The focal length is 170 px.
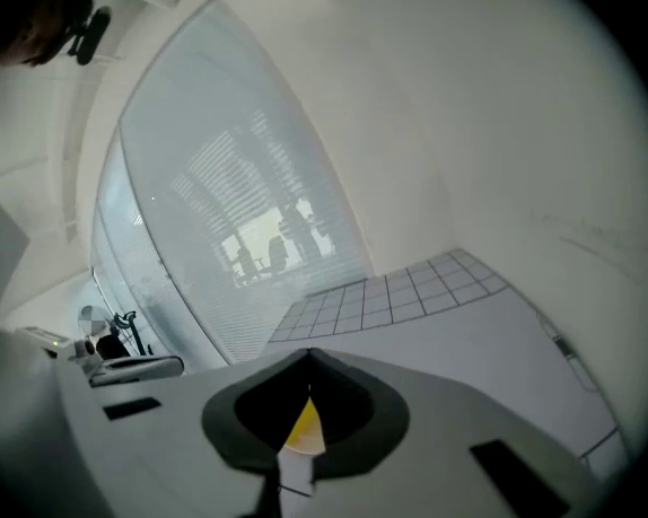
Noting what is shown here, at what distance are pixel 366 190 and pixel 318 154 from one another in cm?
17.3

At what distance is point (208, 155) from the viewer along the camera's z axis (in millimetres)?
520

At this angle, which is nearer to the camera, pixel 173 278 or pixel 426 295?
pixel 426 295

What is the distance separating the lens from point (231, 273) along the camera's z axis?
685 mm

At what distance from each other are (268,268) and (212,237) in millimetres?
291

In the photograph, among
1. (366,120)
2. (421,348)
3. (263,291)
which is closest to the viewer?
(421,348)

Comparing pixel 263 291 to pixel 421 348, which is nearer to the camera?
pixel 421 348

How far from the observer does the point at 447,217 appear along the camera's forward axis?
1.402 feet

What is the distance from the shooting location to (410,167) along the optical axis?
40.9 centimetres

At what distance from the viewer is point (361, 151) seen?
42.3 centimetres

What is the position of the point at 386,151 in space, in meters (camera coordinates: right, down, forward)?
(0.171, -0.287, 0.409)

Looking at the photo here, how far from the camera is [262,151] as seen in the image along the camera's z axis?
48.6 cm

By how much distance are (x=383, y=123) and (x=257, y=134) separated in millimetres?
384

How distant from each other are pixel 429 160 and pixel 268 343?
672mm

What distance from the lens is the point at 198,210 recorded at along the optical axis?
613 mm

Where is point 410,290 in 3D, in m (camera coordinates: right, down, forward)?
(0.211, 0.075, 0.390)

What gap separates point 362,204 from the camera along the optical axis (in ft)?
1.550

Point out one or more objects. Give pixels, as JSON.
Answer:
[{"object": "corn cob", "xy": [304, 432]}]
